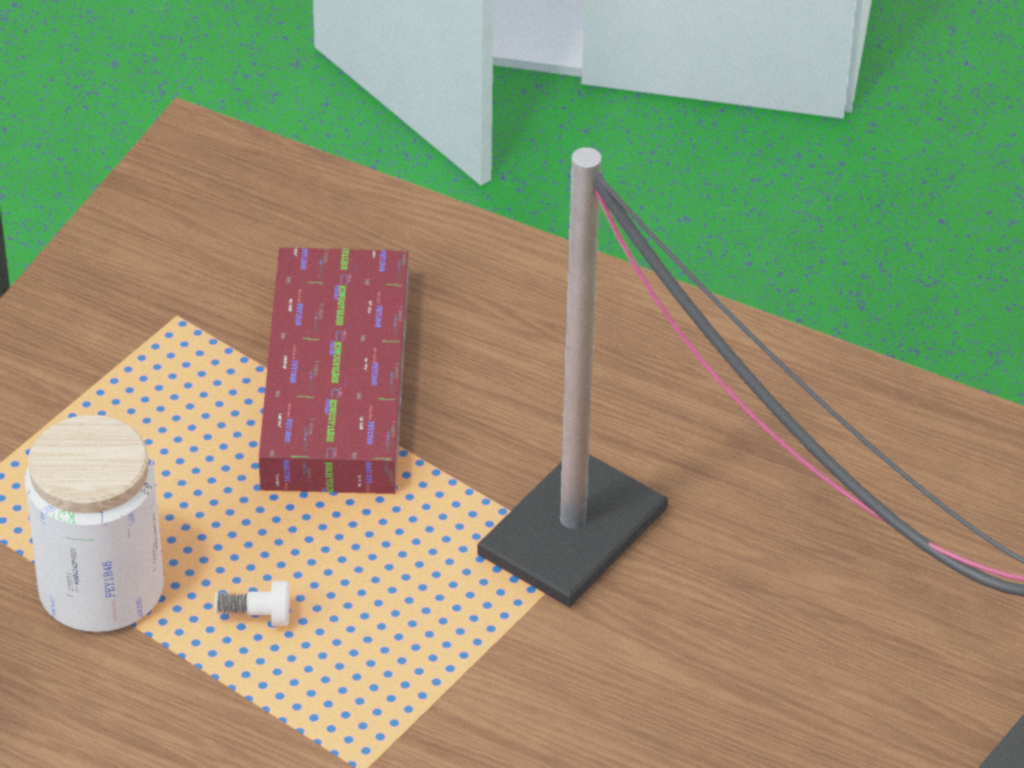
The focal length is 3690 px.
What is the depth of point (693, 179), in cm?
391.6
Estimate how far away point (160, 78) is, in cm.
401.7
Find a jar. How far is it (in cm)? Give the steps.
Location: (94, 523)
Opposite edges: (84, 416), (103, 630)
Apparent size = √((103 − 84)² + (630 − 416)²) = 215 px
Actual size ≈ 15.1 cm
Depth = focal length × actual size / apparent size = 3690 × 15.1 / 215 = 259.2 cm
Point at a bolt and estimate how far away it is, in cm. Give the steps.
Location: (258, 603)
Opposite edges: (215, 603), (289, 603)
Apparent size = 289 − 215 = 74 px
Actual size ≈ 5.2 cm
Depth = focal length × actual size / apparent size = 3690 × 5.2 / 74 = 259.3 cm
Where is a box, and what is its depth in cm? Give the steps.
Location: (335, 371)
Opposite edges: (267, 366), (402, 375)
Apparent size = √((402 − 267)² + (375 − 366)²) = 135 px
Actual size ≈ 9.7 cm
Depth = focal length × actual size / apparent size = 3690 × 9.7 / 135 = 265.1 cm
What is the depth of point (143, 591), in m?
2.499
